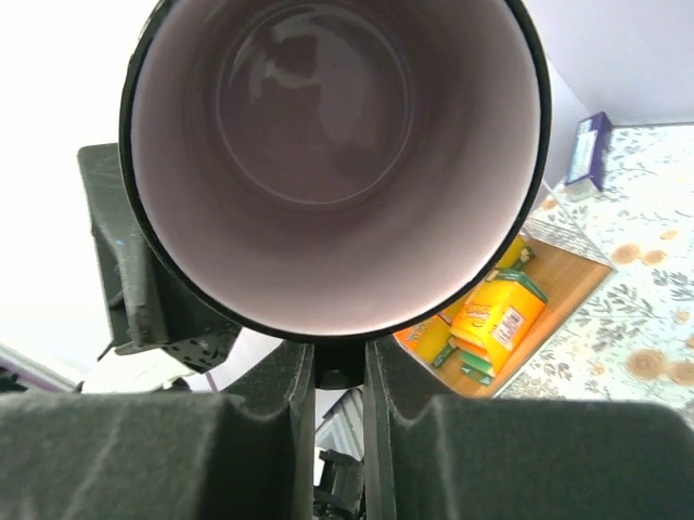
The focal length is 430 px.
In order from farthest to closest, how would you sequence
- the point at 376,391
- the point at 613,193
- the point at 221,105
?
the point at 613,193, the point at 221,105, the point at 376,391

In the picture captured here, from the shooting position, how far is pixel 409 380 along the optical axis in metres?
0.085

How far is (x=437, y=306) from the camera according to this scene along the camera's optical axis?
102 mm

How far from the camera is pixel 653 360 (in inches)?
18.68

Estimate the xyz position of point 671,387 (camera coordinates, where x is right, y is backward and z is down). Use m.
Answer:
(0.342, -0.444, 0.129)

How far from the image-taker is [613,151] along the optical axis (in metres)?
0.757

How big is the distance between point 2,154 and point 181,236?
0.769 m

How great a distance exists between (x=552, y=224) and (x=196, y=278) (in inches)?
30.54

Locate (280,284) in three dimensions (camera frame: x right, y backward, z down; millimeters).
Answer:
(-18, -115, 5)

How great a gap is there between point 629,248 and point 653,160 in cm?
18.2

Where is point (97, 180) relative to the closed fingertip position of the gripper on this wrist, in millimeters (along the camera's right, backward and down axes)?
(-113, -43, -58)

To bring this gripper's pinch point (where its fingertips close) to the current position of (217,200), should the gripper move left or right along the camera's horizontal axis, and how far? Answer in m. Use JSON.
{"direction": "left", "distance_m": 0.036}

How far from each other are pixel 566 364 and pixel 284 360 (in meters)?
0.558

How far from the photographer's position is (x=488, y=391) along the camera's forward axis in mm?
610

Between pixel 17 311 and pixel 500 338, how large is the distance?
0.790 metres

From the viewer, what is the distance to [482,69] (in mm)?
100

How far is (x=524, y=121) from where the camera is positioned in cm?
9.4

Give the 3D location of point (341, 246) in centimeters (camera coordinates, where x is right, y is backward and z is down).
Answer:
(-0.2, -13.6, -0.6)

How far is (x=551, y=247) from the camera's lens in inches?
27.63

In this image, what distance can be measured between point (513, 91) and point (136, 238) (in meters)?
0.155

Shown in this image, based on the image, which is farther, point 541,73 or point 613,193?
point 613,193

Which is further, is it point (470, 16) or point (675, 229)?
point (675, 229)

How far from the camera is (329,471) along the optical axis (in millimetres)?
546

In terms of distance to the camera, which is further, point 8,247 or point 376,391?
point 8,247

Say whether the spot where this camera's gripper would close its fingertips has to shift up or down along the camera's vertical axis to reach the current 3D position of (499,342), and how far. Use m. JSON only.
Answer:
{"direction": "down", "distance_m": 0.092}

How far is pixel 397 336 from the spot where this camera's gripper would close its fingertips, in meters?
0.552

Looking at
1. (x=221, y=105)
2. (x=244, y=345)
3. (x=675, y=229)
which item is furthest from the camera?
(x=244, y=345)
